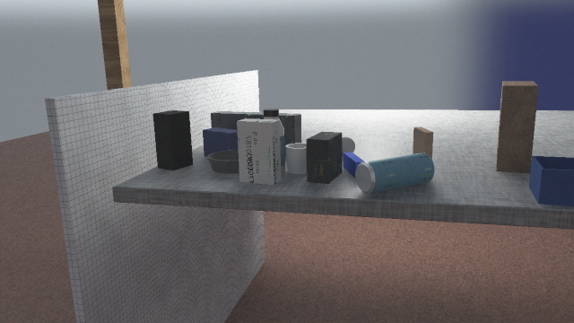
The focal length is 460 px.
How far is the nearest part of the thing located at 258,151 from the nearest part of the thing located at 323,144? Roughly 0.05 m
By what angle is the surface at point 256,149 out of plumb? Roughly 0 degrees
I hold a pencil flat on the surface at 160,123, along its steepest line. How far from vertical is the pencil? Roughly 0 degrees
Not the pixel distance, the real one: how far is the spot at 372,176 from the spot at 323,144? Roughly 0.12 m
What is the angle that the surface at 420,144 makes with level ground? Roughly 90 degrees
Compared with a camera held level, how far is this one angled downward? Roughly 13 degrees
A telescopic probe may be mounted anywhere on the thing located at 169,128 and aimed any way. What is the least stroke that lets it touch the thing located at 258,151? Roughly 0.17 m
